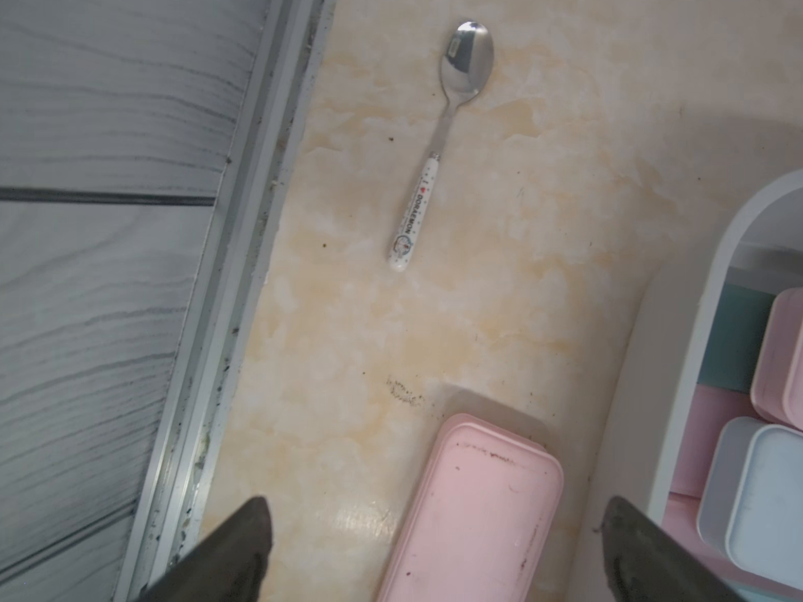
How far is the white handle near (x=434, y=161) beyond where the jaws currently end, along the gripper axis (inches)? Roughly 8.3 inches.
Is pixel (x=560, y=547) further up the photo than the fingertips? No.
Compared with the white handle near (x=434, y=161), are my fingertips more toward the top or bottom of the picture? Bottom.
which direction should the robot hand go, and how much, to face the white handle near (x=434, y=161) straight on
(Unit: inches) Right by 0.3 inches, up by 2.5 inches.
